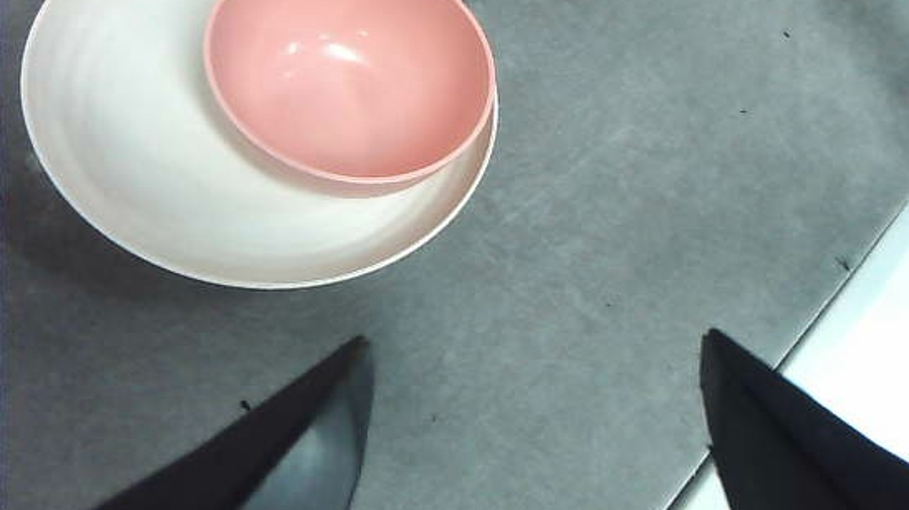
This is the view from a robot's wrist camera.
gripper to the bowl near (x=350, y=65): go left or go right?
Hmm, left.
distance left right from fingers to the white plate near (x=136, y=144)?
My estimate is 6.6 inches left.
How deep is the white plate relative to the fingertips, in the gripper's pointing direction?
7.5 inches or so.
